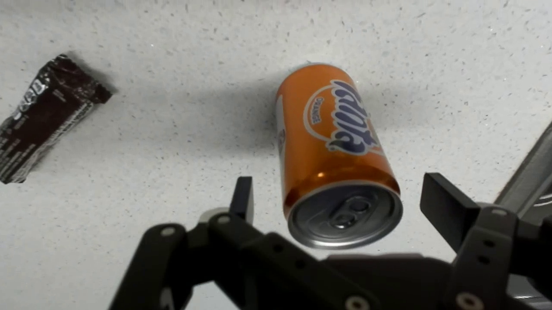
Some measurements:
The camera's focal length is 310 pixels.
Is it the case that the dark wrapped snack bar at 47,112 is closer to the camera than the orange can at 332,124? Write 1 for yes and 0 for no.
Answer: 0
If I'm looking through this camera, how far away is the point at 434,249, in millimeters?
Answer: 377mm
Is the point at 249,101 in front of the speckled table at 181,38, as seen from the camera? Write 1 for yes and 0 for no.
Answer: 0
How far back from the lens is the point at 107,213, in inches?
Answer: 11.8in
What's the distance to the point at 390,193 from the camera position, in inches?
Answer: 5.6in
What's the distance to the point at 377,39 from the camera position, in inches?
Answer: 7.8in
